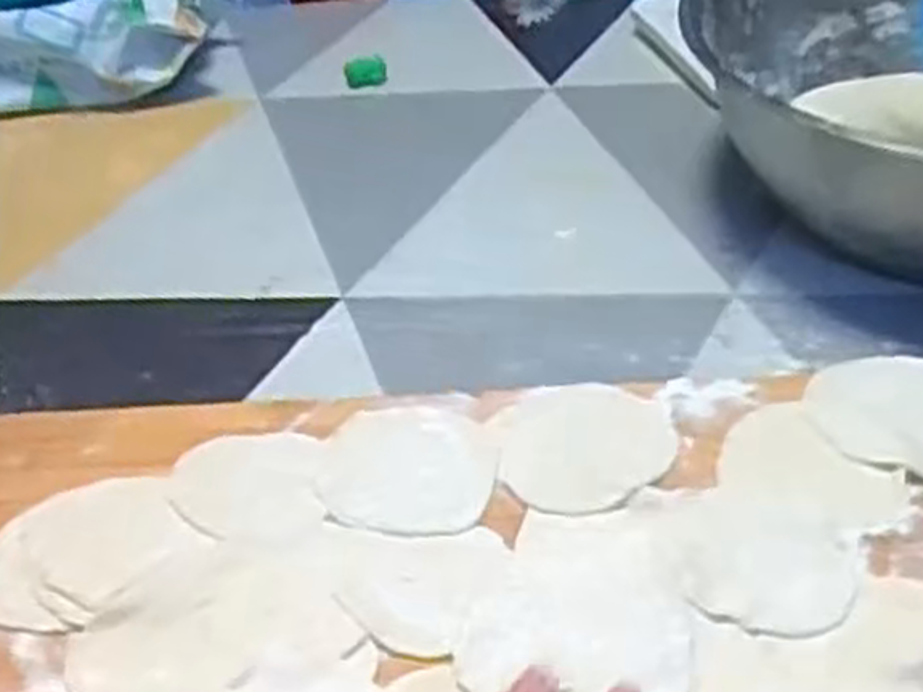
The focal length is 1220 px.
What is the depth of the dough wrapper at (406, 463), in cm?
47.6
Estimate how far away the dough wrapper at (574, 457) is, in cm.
47.3
